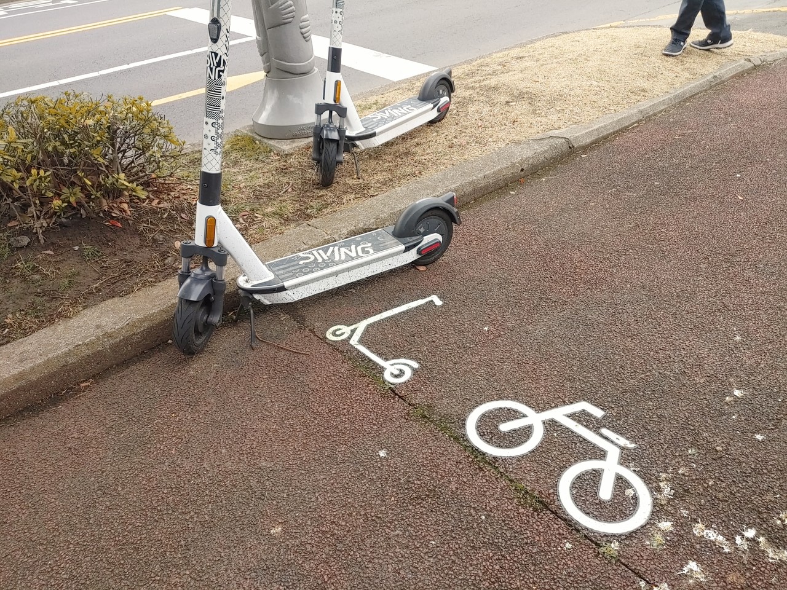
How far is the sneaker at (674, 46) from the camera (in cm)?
427.6
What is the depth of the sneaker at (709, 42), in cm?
430.1
